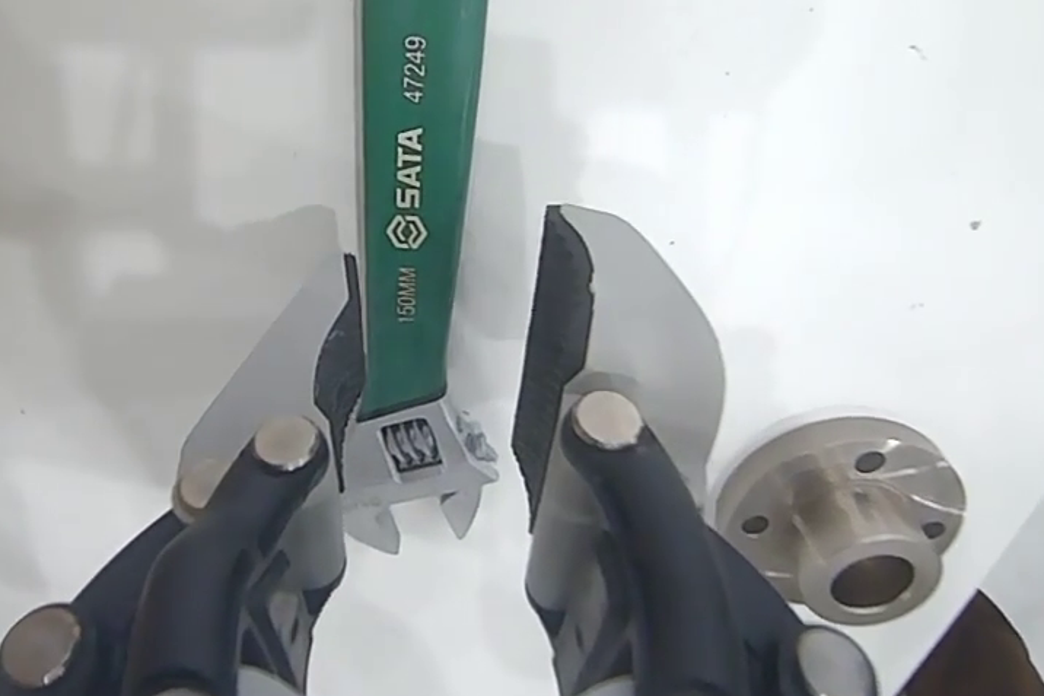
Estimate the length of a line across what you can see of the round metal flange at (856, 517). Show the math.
Actual size ≈ 5.3 cm
Opposite edges: (775, 436), (932, 593)
Apparent size = sqrt((932 - 775)^2 + (593 - 436)^2) = 222 px
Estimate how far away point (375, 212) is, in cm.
13.0
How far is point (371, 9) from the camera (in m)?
0.115
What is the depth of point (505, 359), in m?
0.158
